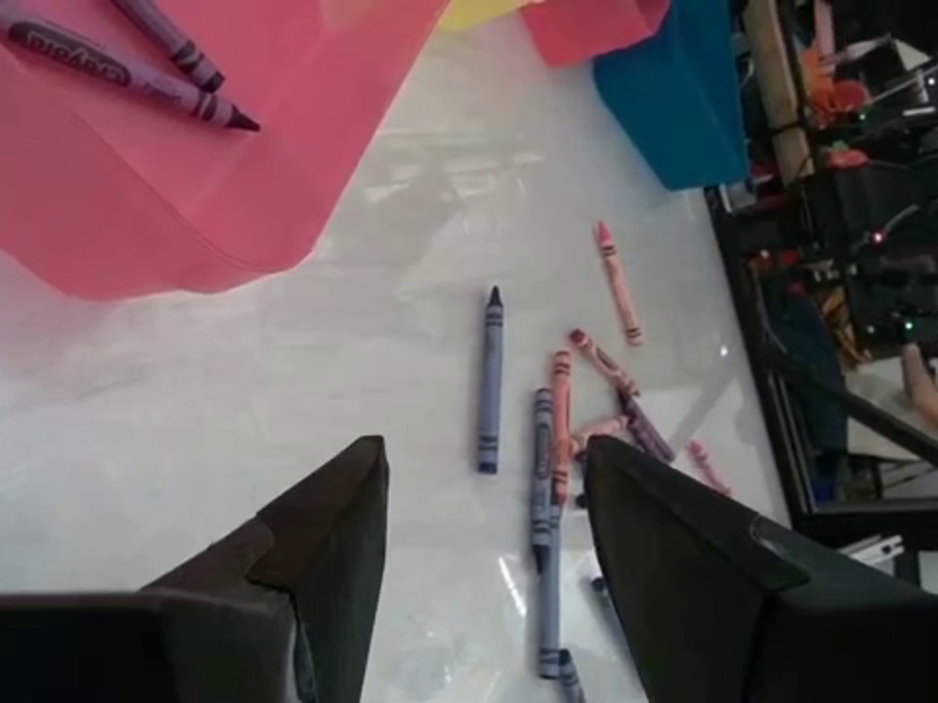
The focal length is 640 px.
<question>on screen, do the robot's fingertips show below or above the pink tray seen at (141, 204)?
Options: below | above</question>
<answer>below</answer>
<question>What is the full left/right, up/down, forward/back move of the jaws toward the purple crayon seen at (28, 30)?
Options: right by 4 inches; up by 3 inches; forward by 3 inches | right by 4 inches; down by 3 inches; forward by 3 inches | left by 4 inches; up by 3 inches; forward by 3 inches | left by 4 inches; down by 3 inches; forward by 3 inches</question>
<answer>left by 4 inches; up by 3 inches; forward by 3 inches</answer>
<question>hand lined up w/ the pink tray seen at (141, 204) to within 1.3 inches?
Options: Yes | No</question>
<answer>No</answer>
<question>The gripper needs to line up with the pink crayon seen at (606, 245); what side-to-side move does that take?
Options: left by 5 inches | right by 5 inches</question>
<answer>right by 5 inches</answer>
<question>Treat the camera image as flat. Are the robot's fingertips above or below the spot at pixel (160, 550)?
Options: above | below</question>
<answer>above</answer>
